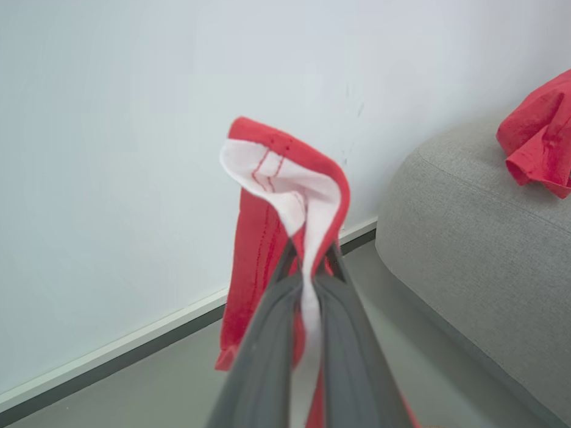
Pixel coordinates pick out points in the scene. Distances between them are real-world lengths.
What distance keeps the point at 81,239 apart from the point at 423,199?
47.4 cm

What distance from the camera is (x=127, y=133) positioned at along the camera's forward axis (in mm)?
366

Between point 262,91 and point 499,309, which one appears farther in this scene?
point 262,91

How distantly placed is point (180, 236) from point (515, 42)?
2.762 ft

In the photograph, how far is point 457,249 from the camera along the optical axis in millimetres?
375

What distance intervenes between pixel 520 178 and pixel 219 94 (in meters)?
0.384

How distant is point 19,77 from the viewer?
0.968ft

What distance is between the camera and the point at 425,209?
416mm

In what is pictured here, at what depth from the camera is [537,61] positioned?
28.35 inches

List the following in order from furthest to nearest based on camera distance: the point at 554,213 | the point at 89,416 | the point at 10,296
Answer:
the point at 89,416 > the point at 10,296 > the point at 554,213

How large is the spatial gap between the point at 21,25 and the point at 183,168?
208 mm

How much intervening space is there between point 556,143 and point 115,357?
2.325ft

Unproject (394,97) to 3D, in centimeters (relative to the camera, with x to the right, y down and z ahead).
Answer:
(20.7, -22.0, 54.7)

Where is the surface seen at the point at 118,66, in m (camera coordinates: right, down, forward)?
(-0.178, -0.159, 0.330)

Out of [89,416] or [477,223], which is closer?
[477,223]

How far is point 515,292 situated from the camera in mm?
320

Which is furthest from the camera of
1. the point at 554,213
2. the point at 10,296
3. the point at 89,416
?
the point at 89,416

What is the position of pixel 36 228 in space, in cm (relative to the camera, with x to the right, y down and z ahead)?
(-29.9, 1.7, 36.3)

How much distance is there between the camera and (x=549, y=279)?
29.4 centimetres

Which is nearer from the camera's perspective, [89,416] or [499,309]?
[499,309]

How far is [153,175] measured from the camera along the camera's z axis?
40.4 cm

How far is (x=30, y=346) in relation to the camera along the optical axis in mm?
427

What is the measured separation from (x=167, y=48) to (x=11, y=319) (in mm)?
408
